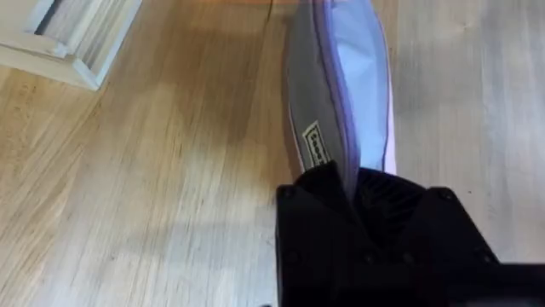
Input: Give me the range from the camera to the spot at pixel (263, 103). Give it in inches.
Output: 11.9 inches.
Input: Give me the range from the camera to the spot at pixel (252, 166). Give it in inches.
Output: 11.1 inches.
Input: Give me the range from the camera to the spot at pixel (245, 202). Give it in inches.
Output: 10.7 inches.
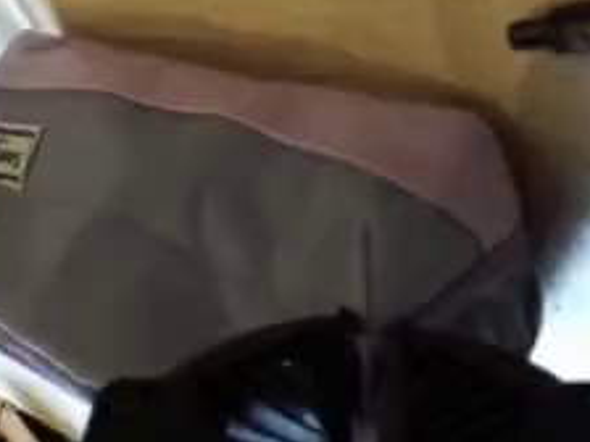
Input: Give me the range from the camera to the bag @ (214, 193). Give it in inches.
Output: 9.6 inches.
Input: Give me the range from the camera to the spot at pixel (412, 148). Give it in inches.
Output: 8.9 inches.
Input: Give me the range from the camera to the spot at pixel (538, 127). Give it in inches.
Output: 8.9 inches.
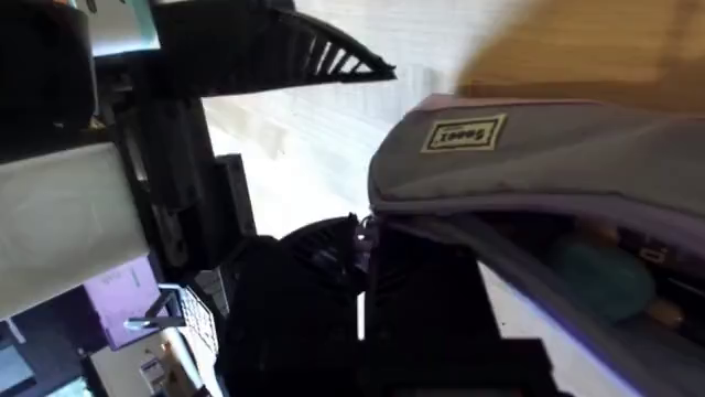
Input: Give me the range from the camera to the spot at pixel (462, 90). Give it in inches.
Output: 10.0 inches.
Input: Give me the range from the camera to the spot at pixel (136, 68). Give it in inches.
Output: 7.2 inches.
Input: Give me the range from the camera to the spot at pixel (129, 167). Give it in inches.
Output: 7.8 inches.
